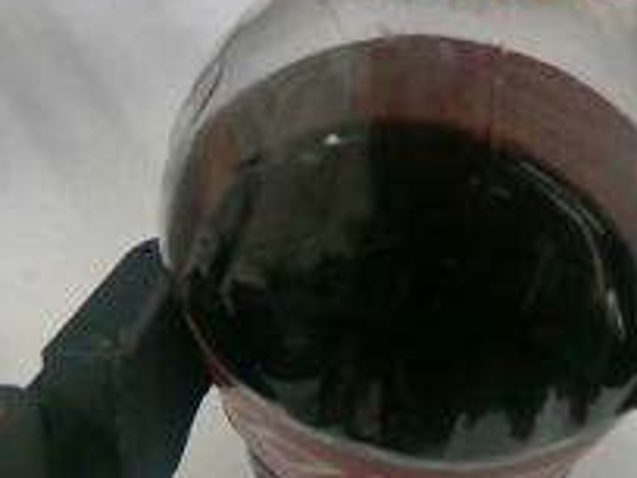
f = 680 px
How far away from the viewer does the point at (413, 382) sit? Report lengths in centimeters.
7.0 centimeters from the camera.
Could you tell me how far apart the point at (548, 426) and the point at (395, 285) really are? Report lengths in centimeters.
Straight line: 2.4 centimeters.
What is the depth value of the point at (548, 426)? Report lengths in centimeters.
Roughly 7.3 centimeters from the viewpoint.
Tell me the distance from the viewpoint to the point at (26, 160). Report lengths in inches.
Around 11.6 inches.
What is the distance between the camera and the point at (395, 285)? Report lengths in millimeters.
I'd say 69 millimeters.
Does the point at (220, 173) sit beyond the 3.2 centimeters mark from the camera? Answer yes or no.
Yes.
